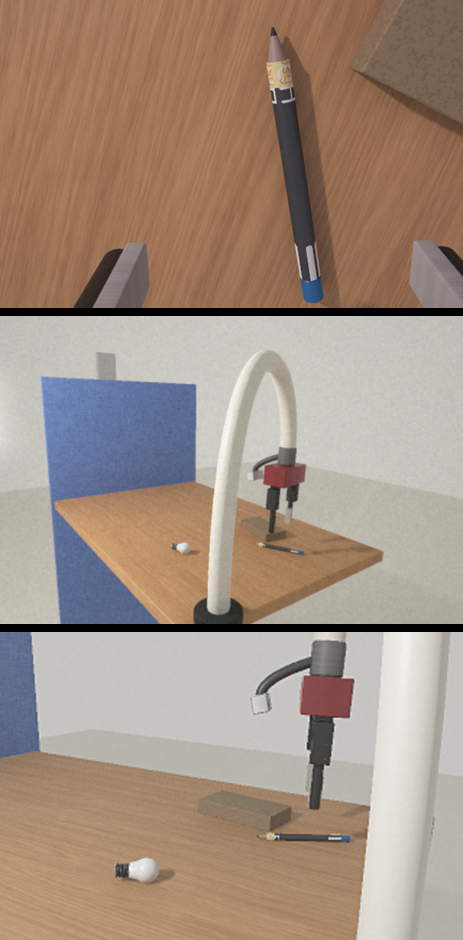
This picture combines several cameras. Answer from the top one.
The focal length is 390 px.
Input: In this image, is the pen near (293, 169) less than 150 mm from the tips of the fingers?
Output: yes
